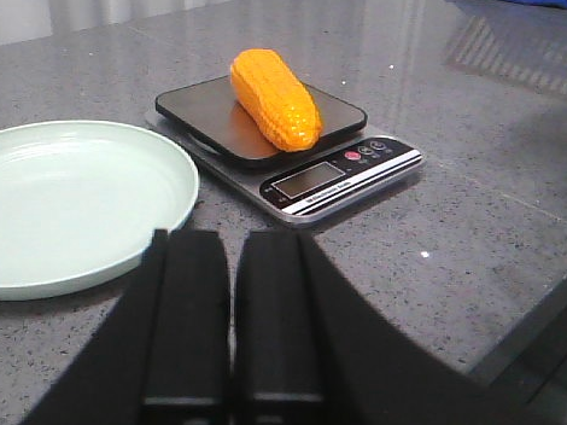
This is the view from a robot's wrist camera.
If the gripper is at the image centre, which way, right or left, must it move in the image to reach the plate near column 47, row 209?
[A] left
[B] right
[A] left

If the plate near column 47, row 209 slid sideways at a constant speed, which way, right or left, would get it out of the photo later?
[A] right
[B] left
[A] right

